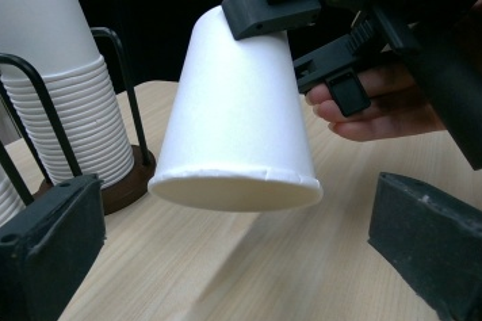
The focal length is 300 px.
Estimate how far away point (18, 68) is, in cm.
19.2
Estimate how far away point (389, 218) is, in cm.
8.3
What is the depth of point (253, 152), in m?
0.108
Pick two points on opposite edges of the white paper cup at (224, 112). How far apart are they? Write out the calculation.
Real size ≈ 6.0 cm
Endpoints: (176, 98), (306, 136)
Size in pixels = √((306 - 176)² + (136 - 98)²) = 135 px
